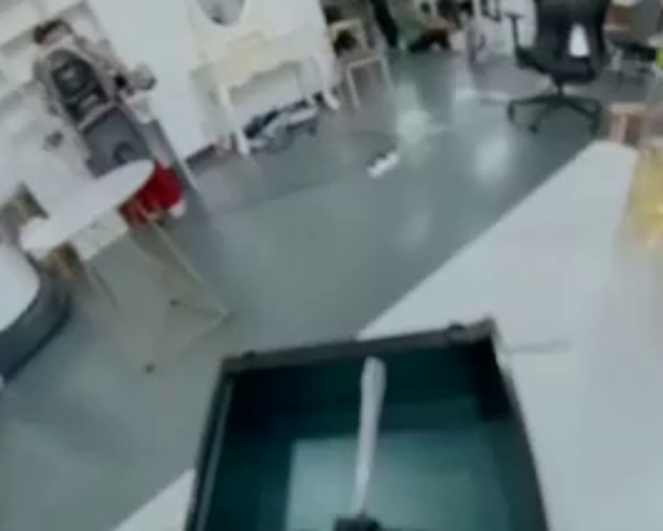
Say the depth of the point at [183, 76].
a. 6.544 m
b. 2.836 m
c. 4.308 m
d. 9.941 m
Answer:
b.
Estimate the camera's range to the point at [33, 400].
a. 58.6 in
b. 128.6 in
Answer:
a.
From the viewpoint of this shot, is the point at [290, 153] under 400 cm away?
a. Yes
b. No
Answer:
a.
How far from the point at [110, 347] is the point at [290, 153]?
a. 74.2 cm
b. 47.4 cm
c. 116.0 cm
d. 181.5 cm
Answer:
d.
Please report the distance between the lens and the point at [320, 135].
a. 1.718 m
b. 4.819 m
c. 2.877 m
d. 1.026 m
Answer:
c.
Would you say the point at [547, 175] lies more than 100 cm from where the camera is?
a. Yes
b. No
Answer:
a.
